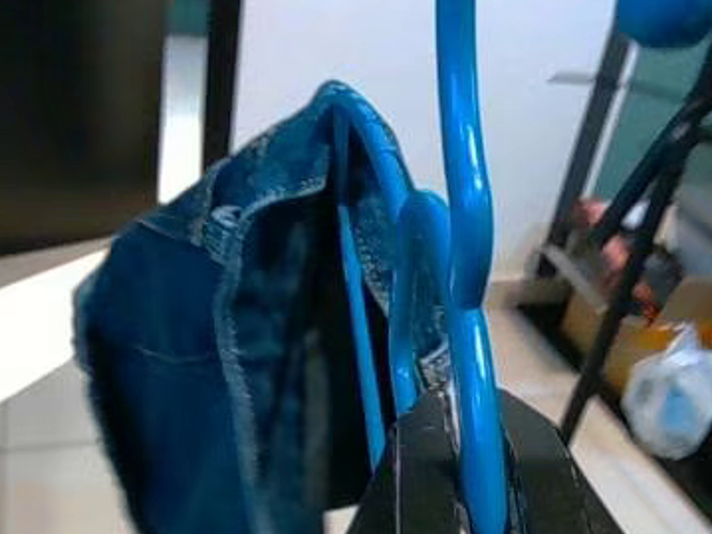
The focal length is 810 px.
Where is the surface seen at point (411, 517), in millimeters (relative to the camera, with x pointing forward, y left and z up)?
(71, -5, -23)

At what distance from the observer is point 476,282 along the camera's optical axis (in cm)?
8.8

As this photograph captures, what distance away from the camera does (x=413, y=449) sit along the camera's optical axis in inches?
3.11

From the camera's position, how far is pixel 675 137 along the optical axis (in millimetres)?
644

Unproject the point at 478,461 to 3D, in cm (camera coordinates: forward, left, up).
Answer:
(7.7, -1.2, -1.9)

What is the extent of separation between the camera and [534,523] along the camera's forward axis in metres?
0.073

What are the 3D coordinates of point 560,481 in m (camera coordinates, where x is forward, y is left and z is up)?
(0.078, -0.020, -0.021)

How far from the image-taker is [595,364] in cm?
80.4

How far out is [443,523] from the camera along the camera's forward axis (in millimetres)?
71

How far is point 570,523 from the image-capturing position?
7.4 cm

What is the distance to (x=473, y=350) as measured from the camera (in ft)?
0.283

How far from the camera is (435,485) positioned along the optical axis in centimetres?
7.5
